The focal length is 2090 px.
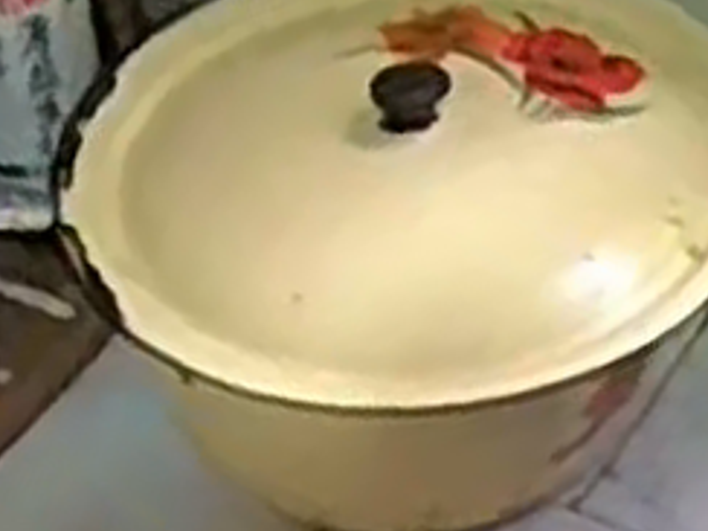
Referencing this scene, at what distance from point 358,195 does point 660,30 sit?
149 millimetres

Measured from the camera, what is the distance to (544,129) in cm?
75.1

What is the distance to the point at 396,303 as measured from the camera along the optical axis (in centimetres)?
71.2

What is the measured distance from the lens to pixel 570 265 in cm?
72.1

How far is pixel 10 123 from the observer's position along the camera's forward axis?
34.20 inches

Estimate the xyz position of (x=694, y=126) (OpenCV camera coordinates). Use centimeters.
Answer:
(12.6, -5.2, 76.7)

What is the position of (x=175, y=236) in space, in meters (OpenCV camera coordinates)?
(-0.061, -0.010, 0.734)

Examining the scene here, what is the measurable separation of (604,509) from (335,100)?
192mm

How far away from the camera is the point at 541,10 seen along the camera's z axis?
2.688 ft

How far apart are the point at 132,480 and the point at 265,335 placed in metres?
0.14

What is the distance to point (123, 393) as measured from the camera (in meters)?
0.85

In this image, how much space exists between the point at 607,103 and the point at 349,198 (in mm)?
109

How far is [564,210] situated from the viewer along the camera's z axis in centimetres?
73.2

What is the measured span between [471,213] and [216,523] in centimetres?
16.8

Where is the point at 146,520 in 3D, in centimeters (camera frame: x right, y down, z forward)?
(-7.9, 9.8, 81.1)

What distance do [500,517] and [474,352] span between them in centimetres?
11.1

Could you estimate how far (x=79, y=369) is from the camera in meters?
0.86

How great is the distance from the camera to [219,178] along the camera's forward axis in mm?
752
